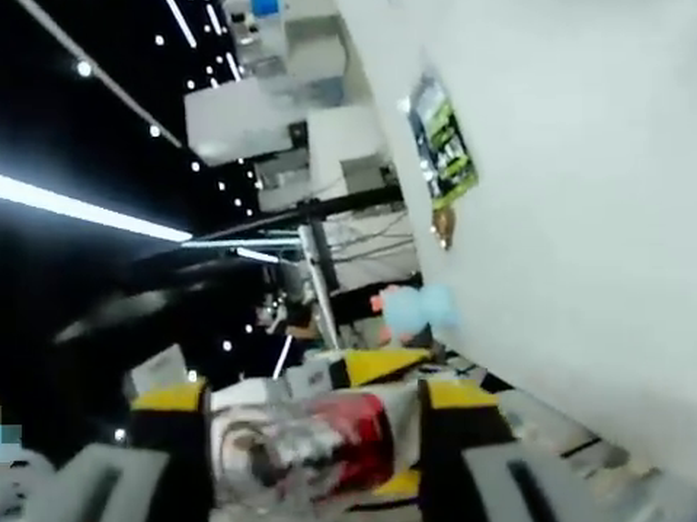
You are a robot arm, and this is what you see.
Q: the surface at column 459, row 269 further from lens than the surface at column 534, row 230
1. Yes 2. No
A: 1
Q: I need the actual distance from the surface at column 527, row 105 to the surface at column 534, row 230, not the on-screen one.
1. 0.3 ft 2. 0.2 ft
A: 1
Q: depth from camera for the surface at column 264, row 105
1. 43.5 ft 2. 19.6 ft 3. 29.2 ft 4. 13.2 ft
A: 4
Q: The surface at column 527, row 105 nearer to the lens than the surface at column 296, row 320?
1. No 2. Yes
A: 2
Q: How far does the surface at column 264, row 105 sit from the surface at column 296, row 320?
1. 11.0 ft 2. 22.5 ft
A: 1
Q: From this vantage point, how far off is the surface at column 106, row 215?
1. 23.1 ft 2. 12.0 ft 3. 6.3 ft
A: 3
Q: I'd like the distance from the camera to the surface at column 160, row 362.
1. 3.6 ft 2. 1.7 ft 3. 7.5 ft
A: 3
